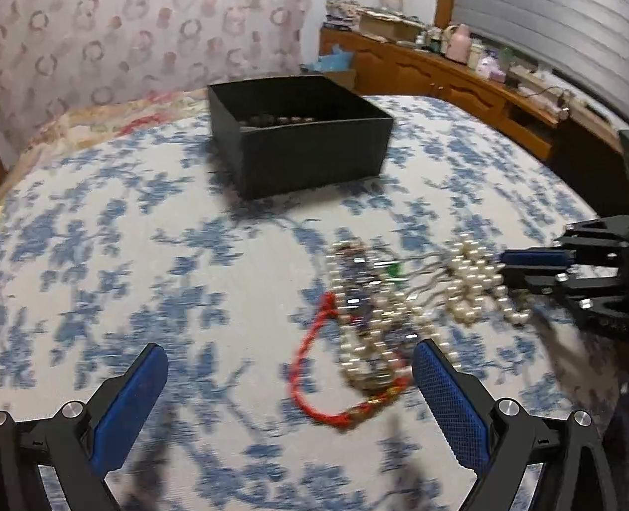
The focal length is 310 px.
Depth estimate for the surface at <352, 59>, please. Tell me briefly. Somewhere near 1728 millimetres.
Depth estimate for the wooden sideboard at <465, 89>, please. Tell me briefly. Somewhere near 1185 millimetres.
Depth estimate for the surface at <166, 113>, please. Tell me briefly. Somewhere near 998 millimetres.
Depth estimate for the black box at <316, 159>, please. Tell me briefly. Somewhere near 218 millimetres.
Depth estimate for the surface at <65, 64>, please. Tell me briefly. Somewhere near 1108 millimetres.
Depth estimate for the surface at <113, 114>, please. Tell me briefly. Somewhere near 986 millimetres.
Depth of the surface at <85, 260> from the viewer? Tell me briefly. Around 166 millimetres.
